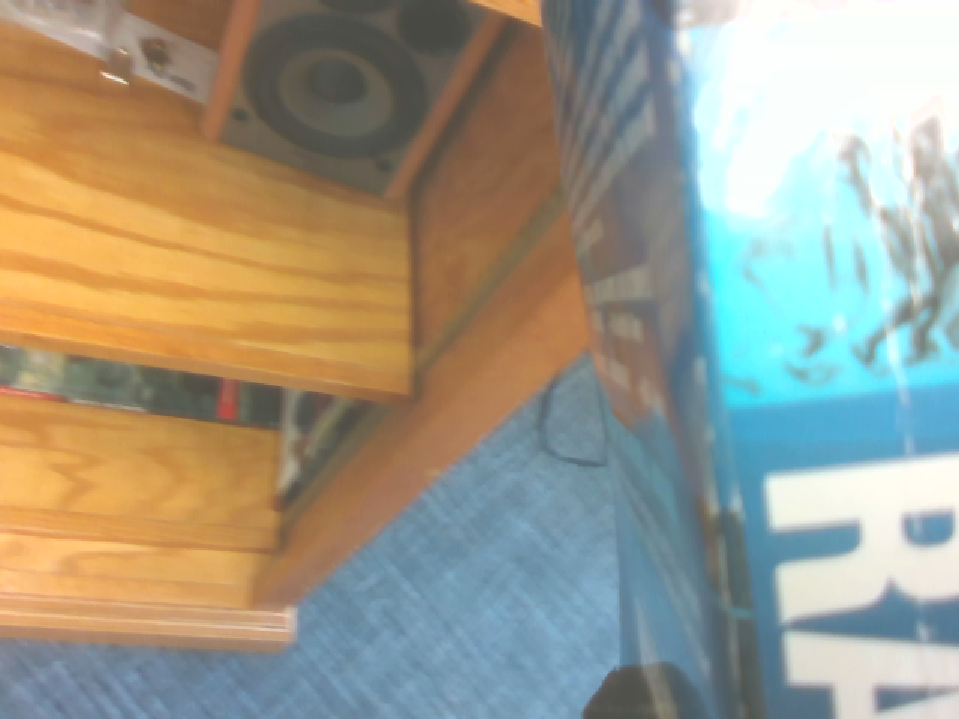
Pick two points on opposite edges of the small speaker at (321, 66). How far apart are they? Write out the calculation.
Physical span: about 14.9 cm
Opposite edges: (224, 36), (454, 108)
Apparent span = sqrt((454 - 224)^2 + (108 - 36)^2) = 241 px
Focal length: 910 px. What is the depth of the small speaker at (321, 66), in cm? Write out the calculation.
Depth = focal length * physical span / apparent span = 910 * 14.9 / 241 = 56.3 cm
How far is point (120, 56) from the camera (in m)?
0.62
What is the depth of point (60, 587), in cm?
81.8
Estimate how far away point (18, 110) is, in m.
0.58
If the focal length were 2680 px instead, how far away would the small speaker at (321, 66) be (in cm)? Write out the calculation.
Depth = focal length * physical span / apparent span = 2680 * 14.9 / 241 = 165.7 cm
